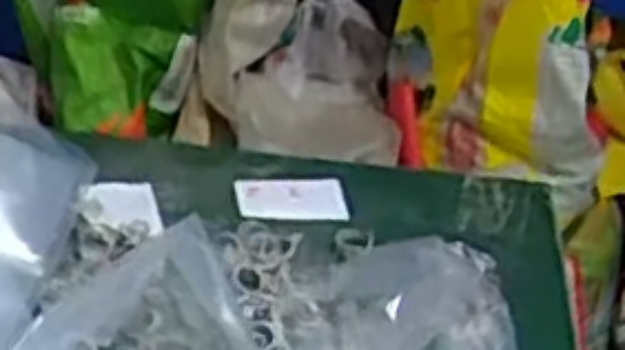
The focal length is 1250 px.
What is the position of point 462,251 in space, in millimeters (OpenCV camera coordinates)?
(97, 50, 825)

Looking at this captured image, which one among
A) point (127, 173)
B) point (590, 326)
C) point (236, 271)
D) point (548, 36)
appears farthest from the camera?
point (590, 326)

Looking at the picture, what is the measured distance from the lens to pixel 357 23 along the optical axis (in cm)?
191.4

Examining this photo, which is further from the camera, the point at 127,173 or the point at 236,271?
the point at 127,173

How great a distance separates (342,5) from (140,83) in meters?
0.34

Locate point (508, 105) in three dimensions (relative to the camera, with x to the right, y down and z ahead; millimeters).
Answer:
(272, -97, 1761)

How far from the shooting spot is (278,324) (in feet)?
2.46

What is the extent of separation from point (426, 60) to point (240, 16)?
31.3 centimetres

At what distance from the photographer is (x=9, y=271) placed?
0.72 metres

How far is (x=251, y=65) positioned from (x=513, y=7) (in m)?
0.37

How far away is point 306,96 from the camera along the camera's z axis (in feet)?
6.55

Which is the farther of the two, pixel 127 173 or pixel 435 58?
pixel 435 58

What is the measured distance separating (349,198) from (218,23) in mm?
818

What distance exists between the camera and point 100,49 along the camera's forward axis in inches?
70.89

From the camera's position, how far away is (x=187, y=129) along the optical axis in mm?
1827

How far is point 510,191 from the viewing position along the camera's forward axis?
3.036ft

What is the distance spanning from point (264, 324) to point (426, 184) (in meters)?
0.22

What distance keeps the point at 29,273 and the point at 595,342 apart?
133.6cm

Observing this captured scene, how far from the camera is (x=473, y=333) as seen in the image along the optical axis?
0.63 m

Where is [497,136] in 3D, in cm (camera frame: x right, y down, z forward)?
(26.1, -5.5, 179.0)

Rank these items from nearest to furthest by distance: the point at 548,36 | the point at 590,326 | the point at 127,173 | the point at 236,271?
the point at 236,271, the point at 127,173, the point at 548,36, the point at 590,326

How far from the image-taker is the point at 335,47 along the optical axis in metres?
1.93
